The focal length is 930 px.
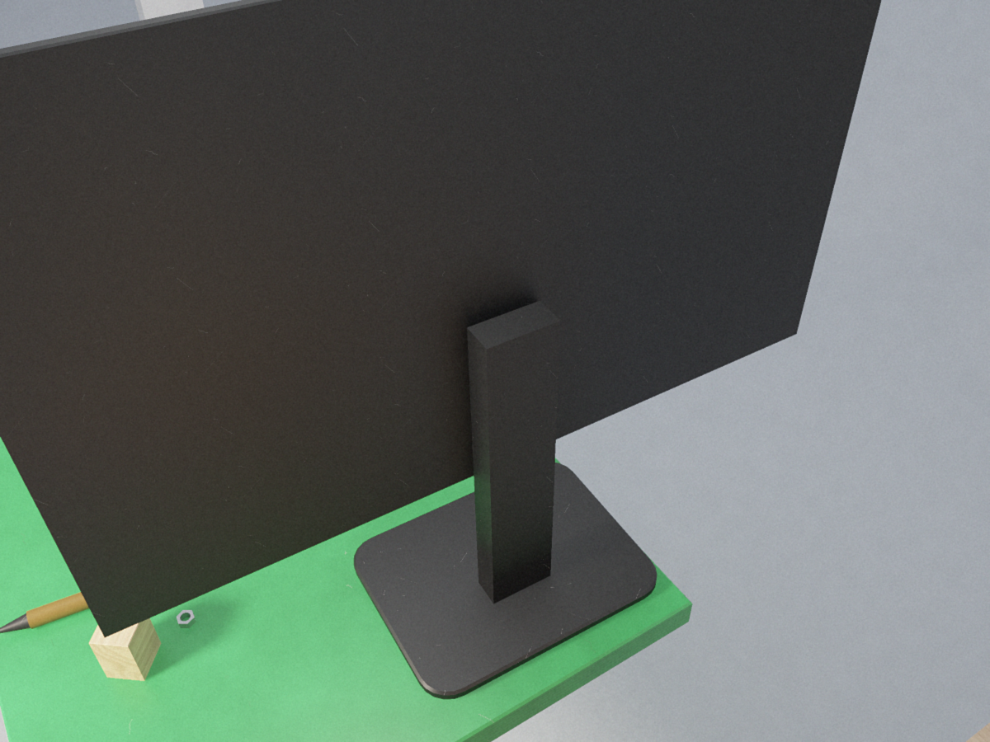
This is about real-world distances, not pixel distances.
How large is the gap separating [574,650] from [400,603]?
0.477 ft

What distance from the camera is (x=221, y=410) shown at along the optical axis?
53.3 cm

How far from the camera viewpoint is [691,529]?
159.7cm

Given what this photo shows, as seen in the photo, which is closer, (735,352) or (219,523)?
(219,523)

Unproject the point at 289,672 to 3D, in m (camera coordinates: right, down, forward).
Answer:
(-0.159, 0.234, 0.723)

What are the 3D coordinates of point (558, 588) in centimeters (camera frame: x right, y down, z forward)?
(5.3, 17.9, 76.6)

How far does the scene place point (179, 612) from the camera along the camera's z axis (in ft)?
2.513

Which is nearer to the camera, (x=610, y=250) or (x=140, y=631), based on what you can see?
(x=610, y=250)

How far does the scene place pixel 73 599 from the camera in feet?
2.488

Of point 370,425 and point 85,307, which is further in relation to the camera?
point 370,425

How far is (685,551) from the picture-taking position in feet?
5.122

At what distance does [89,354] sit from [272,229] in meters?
0.111

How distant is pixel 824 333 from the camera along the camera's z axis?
1992 millimetres

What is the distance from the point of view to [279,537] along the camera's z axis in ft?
2.030

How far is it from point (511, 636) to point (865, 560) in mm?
1014

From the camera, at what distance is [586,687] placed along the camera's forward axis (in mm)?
1376

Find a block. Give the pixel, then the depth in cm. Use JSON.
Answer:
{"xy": [127, 650], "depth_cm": 69.1}

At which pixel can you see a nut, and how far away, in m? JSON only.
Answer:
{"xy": [185, 615], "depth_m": 0.759}

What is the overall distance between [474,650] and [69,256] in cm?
43.6
